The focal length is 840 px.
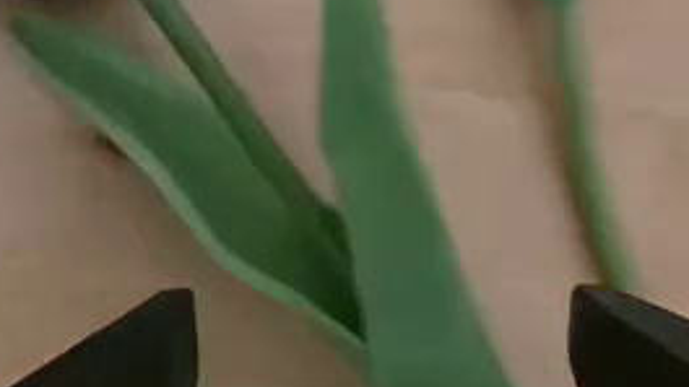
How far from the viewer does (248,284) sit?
123mm

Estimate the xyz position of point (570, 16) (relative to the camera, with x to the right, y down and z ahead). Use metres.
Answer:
(0.038, -0.030, 0.143)

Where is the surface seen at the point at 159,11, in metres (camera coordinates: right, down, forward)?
(-0.028, -0.027, 0.123)

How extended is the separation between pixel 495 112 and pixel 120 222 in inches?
2.47

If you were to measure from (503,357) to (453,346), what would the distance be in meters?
0.014

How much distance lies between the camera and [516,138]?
14.1 centimetres

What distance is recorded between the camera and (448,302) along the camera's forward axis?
0.416 feet

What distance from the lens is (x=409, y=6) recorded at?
137mm

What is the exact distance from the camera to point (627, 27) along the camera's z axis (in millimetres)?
149

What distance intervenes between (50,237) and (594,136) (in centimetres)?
8.9

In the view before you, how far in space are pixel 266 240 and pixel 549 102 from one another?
0.055 meters

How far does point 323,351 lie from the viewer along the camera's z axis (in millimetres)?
129

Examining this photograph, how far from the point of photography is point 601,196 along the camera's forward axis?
0.471 feet

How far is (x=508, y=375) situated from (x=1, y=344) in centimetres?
7.7

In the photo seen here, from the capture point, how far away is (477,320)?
133 millimetres

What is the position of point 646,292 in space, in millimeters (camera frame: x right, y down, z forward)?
(51, 17, 146)

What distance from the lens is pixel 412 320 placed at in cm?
12.2
